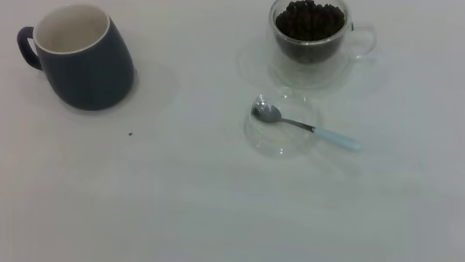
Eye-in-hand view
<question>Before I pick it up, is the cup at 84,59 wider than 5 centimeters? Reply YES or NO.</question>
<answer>YES</answer>
